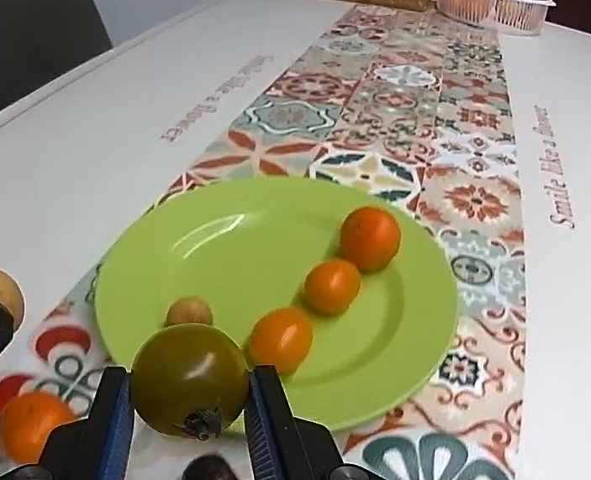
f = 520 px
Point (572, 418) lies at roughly 259 mm from the camera.
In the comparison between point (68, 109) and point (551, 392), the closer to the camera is point (551, 392).
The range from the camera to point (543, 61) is 774 mm.
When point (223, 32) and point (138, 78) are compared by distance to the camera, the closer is point (138, 78).
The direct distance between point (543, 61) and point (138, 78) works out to 654 mm.
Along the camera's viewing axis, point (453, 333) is 280 mm out.
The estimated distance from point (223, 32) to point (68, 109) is 341 mm.
